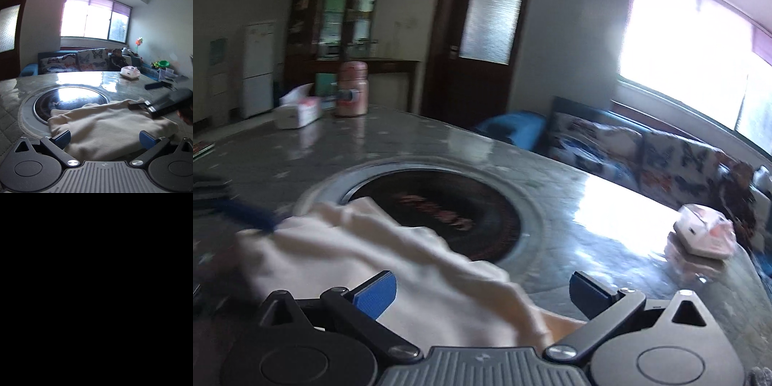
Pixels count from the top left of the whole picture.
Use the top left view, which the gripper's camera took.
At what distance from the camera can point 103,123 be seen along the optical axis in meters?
0.209

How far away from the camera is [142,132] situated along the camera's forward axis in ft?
0.382

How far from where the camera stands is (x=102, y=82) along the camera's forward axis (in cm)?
51.2

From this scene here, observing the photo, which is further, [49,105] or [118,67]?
[118,67]

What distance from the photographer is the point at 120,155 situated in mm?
152

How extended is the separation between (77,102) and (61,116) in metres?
0.110

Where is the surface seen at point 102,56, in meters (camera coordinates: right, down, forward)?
(0.106, -0.758, 1.980)

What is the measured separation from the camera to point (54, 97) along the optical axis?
1.135 ft

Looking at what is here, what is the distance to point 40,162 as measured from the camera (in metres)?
0.053

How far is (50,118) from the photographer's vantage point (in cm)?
20.7

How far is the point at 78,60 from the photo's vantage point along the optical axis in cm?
183.3

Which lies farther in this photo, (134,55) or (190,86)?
(134,55)

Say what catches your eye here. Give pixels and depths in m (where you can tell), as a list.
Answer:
- round black hob [69,96]: 0.359 m
- table [3,103]
- tissue pack [130,73]: 0.606 m
- cloth [104,123]: 0.211 m

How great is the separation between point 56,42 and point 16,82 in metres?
1.630

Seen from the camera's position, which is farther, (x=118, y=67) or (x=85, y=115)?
(x=118, y=67)

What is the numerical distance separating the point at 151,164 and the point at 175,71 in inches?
97.10

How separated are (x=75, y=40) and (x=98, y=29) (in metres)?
0.746

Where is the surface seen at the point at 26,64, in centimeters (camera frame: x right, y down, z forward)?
(-126.5, -58.5, 162.6)
